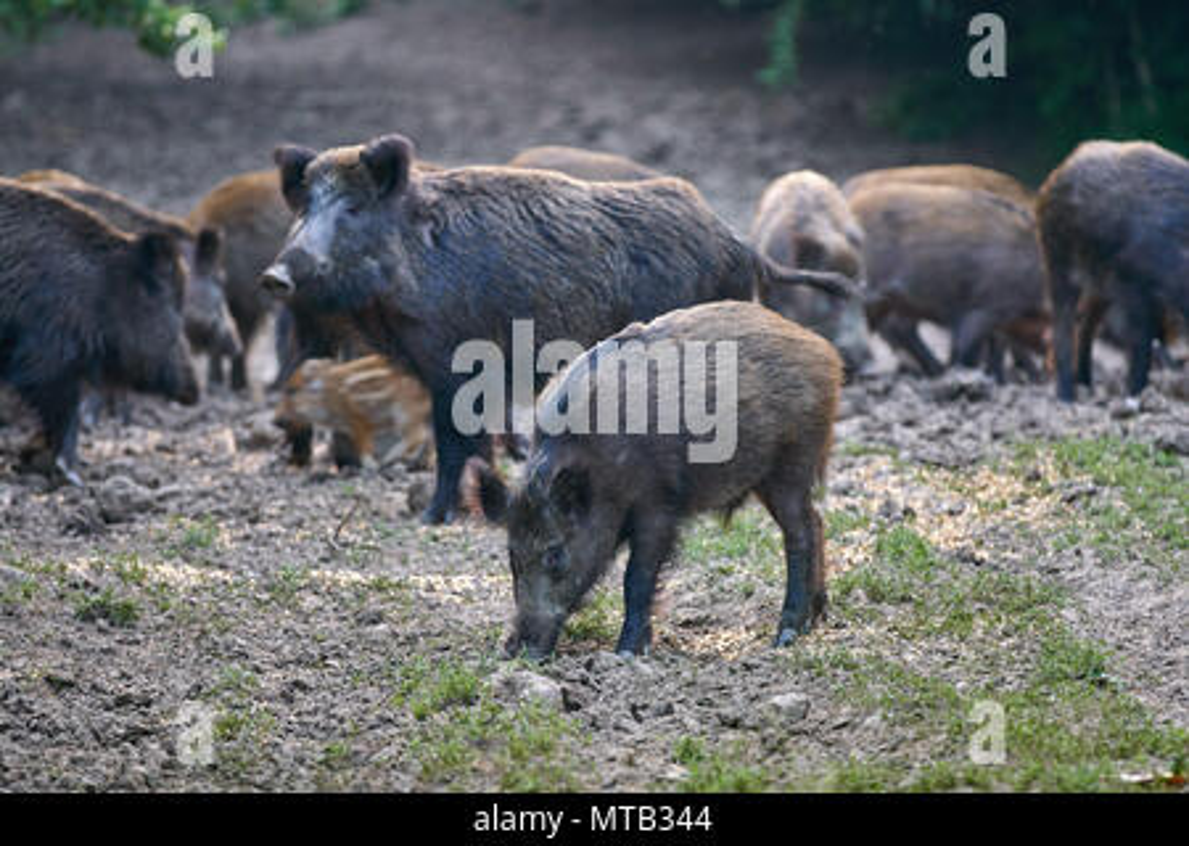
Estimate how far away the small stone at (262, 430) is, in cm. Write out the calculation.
Opposite edges: (234, 434), (283, 434)
Physical size ~ 28.5 cm
Apparent size = 283 - 234 = 49 px
Focal length ~ 3610 px
Distance from the camera = focal length * physical size / apparent size = 3610 * 28.5 / 49 = 2099.7 cm
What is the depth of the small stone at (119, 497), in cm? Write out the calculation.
Opposite edges: (93, 498), (153, 498)
Physical size ~ 28.8 cm
Apparent size = 153 - 93 = 60 px
Distance from the camera = focal length * physical size / apparent size = 3610 * 28.8 / 60 = 1732.8 cm
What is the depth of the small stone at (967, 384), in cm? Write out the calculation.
Opposite edges: (930, 384), (996, 384)
Physical size ~ 40.1 cm
Apparent size = 996 - 930 = 66 px
Distance from the camera = focal length * physical size / apparent size = 3610 * 40.1 / 66 = 2193.3 cm
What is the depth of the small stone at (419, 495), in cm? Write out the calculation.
Opposite edges: (420, 477), (420, 514)
Physical size ~ 18.2 cm
Apparent size = 514 - 477 = 37 px
Distance from the camera = focal length * physical size / apparent size = 3610 * 18.2 / 37 = 1775.7 cm
